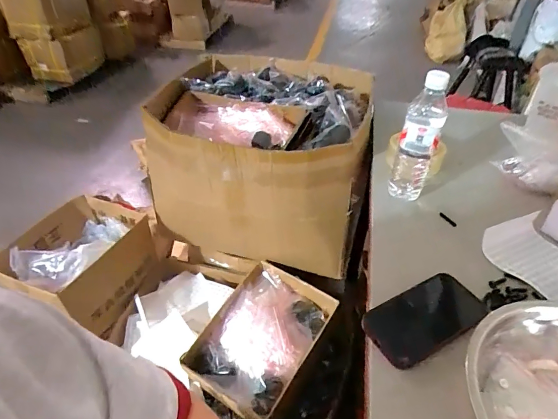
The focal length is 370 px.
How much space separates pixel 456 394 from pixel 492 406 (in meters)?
0.04

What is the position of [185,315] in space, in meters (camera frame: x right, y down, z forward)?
(-0.255, 0.286, 1.016)

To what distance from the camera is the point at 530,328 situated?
1.397ft

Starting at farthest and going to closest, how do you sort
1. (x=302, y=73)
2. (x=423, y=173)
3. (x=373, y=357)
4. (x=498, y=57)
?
(x=498, y=57) → (x=302, y=73) → (x=423, y=173) → (x=373, y=357)

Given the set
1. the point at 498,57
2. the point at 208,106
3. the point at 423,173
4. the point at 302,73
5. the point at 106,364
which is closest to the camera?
the point at 106,364

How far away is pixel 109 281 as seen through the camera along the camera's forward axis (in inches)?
39.34

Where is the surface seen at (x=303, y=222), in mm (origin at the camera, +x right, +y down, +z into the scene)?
(57, 31, 874)

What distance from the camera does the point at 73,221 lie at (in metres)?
1.09

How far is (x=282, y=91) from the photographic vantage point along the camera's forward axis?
100.7cm

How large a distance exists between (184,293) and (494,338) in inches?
32.43

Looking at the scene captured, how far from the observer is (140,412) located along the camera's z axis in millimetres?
306

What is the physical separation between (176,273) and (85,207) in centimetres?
32.8

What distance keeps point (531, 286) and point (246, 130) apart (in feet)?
2.14

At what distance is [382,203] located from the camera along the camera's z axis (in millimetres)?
722

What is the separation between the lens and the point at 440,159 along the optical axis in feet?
2.46

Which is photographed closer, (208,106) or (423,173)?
(423,173)

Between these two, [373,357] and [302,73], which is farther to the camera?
[302,73]

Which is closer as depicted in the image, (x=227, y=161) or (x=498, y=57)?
(x=227, y=161)

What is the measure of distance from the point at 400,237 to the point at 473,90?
6.674ft

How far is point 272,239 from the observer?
94.9 centimetres

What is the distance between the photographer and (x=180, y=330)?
937mm

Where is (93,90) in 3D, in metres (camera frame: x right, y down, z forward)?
(-1.276, -0.815, 2.573)

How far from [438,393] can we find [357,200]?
46.5cm
